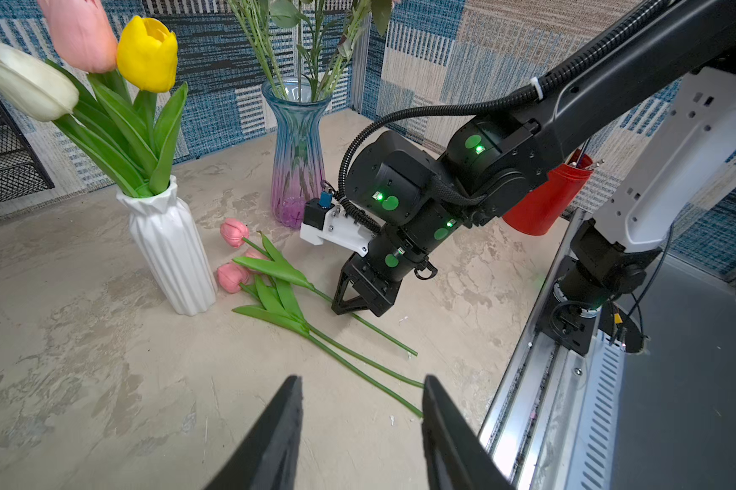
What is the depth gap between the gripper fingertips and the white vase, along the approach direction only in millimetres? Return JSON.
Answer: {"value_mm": 197}
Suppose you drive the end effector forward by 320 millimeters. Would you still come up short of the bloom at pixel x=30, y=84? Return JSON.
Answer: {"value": false}
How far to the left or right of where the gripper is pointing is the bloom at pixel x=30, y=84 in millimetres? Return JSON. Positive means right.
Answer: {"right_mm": -201}
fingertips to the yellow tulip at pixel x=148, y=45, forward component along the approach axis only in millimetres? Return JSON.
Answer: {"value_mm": 153}
